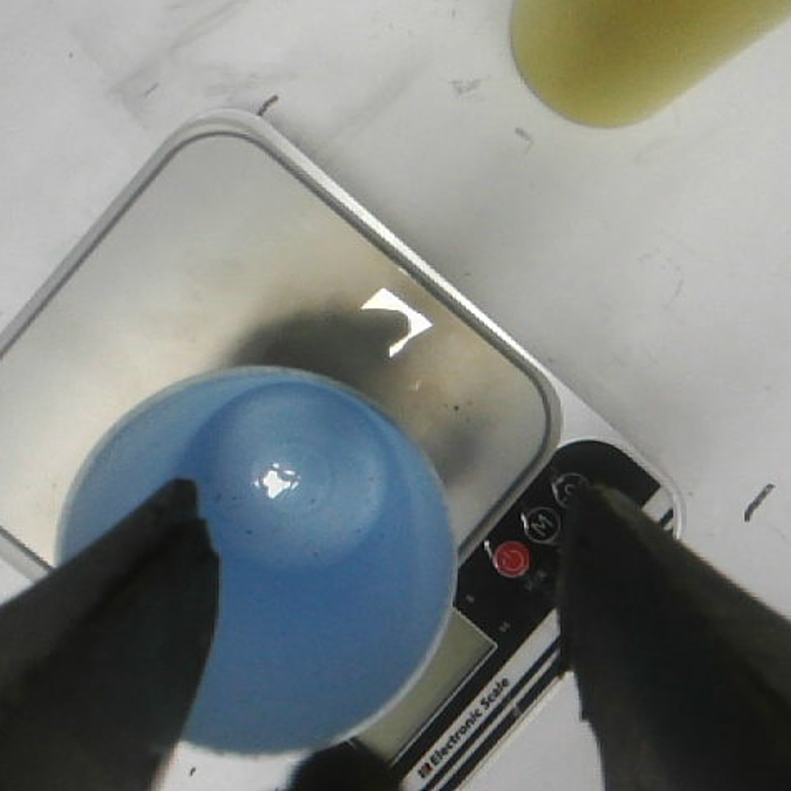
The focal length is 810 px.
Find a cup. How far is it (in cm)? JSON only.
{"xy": [322, 508], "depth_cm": 21.2}
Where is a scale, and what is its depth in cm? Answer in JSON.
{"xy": [231, 259], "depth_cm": 23.3}
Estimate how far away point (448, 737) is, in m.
0.256
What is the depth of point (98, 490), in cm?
15.3
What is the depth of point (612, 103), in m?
0.248
